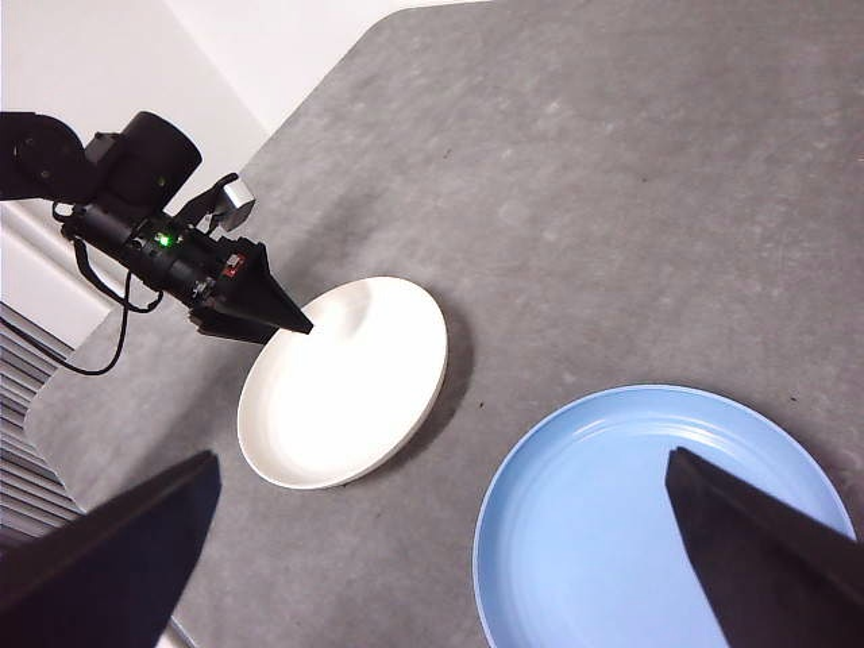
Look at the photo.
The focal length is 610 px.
| Image vertical correction to aim the fingers at the blue plate at (x=662, y=519) | down |
| the blue plate at (x=662, y=519) axial distance ahead of gripper | 7.2 inches |
| fingertip distance (the white plate at (x=344, y=385)) | 15.8 inches |
| the blue plate at (x=662, y=519) L-R distance from jaws | 5.0 inches to the right |
